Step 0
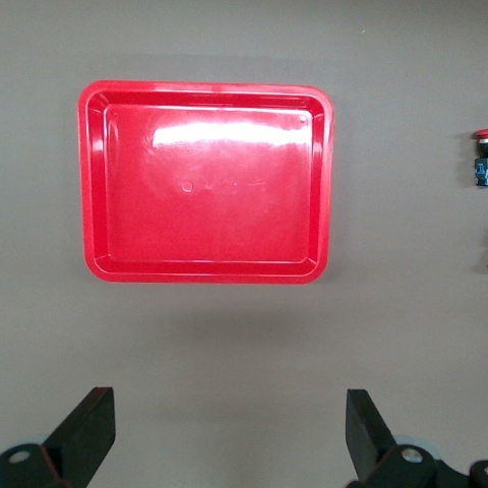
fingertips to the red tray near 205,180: 41.9 centimeters
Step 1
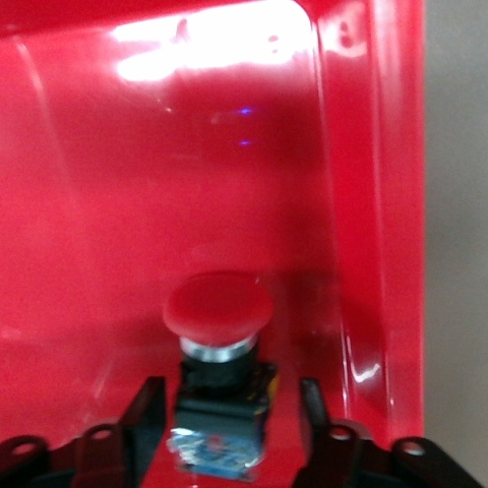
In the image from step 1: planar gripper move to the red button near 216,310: left by 0.4 centimeters; up by 4.1 centimeters
